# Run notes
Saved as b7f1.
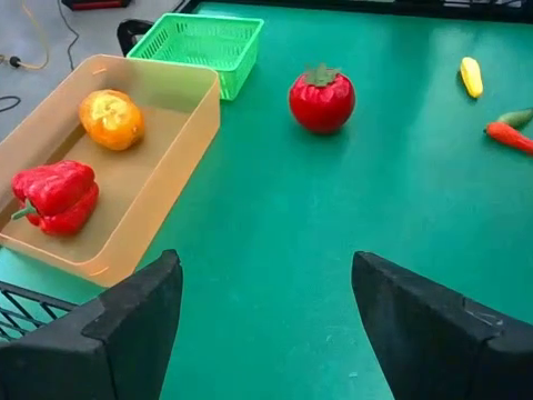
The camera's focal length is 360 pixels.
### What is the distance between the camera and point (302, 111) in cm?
38.5

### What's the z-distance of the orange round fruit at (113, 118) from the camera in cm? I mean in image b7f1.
38.3

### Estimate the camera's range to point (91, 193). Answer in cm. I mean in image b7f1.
35.8

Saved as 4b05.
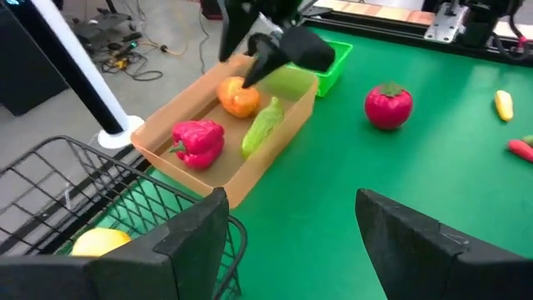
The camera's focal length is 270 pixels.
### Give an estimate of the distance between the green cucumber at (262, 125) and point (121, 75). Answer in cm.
236.0

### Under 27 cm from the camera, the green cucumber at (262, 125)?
No.

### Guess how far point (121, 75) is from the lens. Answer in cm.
229.9

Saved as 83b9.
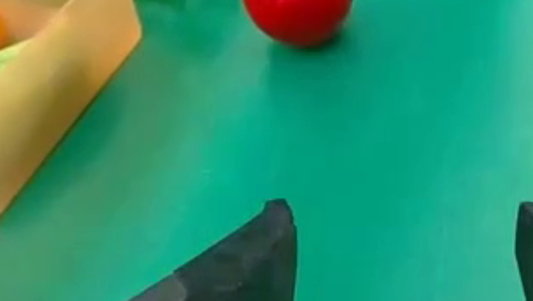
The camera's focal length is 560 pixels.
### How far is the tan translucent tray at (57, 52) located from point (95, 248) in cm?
11.5

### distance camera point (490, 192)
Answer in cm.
28.1

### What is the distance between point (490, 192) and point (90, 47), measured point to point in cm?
25.7

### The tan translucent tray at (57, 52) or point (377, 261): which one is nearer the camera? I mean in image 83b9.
point (377, 261)

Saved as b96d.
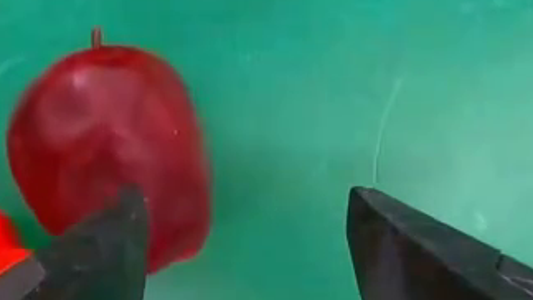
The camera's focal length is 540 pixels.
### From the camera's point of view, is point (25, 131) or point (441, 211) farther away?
point (441, 211)

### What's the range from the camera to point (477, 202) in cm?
22.4

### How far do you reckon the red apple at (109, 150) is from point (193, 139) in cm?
3.1

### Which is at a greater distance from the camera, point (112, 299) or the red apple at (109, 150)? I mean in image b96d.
red apple at (109, 150)

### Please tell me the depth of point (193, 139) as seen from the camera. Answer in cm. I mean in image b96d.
17.4

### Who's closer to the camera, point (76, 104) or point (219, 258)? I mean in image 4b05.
point (219, 258)

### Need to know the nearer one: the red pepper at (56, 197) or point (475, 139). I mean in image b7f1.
red pepper at (56, 197)

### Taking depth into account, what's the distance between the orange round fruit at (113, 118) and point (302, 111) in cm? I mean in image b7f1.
20.7

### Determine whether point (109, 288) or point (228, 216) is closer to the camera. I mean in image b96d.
point (109, 288)

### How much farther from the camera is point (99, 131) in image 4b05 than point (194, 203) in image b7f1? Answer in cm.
147.3

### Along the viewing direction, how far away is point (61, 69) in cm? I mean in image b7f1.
208.5

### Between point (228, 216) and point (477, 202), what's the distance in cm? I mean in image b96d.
9.9

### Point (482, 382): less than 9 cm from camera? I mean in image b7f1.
Yes.

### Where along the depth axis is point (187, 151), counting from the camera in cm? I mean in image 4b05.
38.1

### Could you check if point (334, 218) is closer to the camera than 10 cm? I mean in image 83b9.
No.

